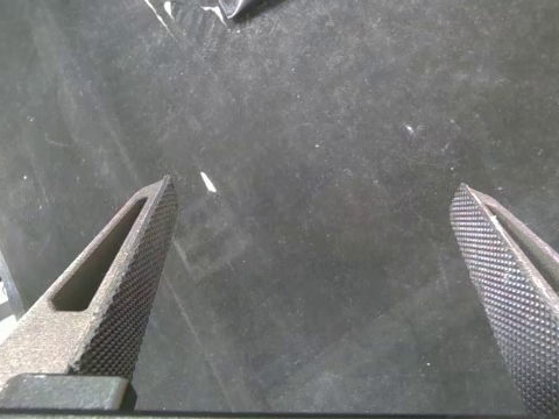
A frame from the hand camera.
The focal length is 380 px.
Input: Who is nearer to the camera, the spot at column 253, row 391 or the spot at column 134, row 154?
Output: The spot at column 253, row 391
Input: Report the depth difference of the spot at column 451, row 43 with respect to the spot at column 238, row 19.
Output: About -51 mm
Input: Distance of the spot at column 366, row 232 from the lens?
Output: About 227 mm
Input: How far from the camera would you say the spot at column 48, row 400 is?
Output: About 61 mm
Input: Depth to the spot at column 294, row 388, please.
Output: About 226 mm
